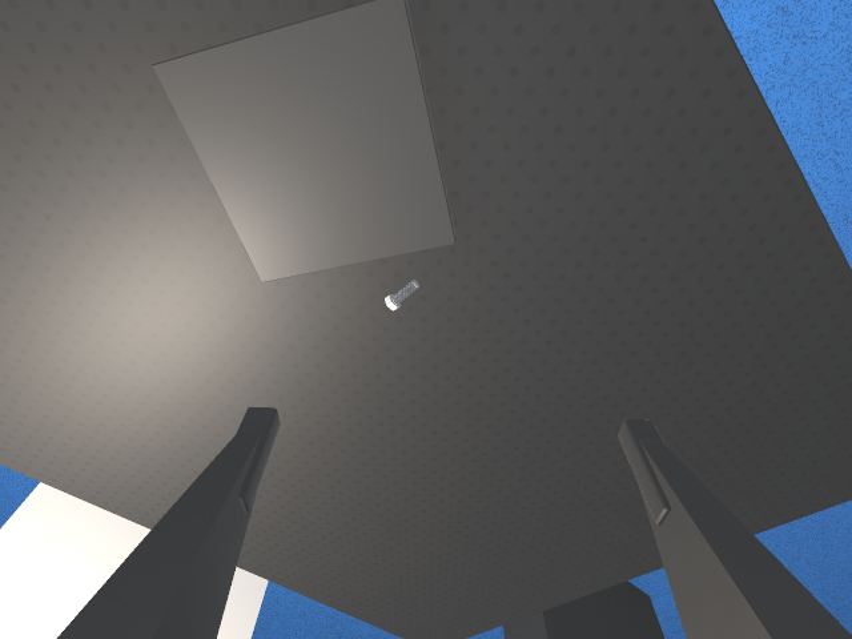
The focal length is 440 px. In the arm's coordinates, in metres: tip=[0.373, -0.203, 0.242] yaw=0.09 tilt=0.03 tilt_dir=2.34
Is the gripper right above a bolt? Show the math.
Bolt: pixel (401, 294)
Going straight down, the gripper lands at: (444, 188)
Error right in the image ≈ -0.029 m
Error up in the image ≈ -0.095 m
Image right, in the arm's axes = (cos(yaw), sin(yaw)) = (cos(0.09), sin(0.09)) = (0.996, 0.090)
Image up, in the arm's axes = (-sin(yaw), cos(yaw)) = (-0.090, 0.996)
Move = error right · image right + error up · image up = -0.029 · (0.996, 0.090) + (-0.095) · (-0.090, 0.996) = (-0.020, -0.097) m
New position = tip + move = (0.373, -0.203) + (-0.020, -0.097) = (0.353, -0.300) m
Distance to move = √((-0.020)² + (-0.097)²) = 0.099 m
Lined up (within 0.02 m)? 0.099 ≥ 0.02, so no
